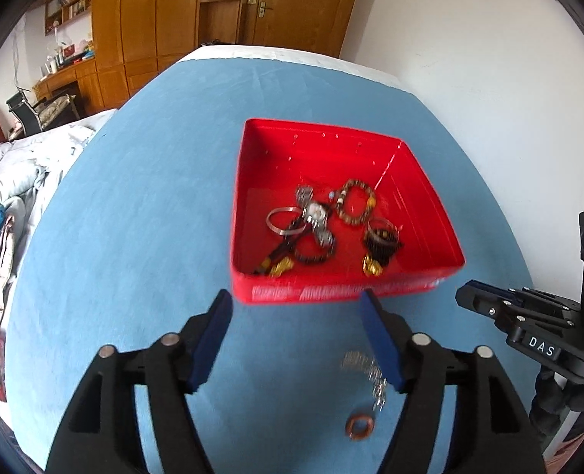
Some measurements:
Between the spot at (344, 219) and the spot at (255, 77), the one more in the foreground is the spot at (344, 219).
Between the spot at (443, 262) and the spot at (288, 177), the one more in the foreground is the spot at (443, 262).
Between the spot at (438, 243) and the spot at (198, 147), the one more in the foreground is the spot at (438, 243).
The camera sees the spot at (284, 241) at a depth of 10.3 in.
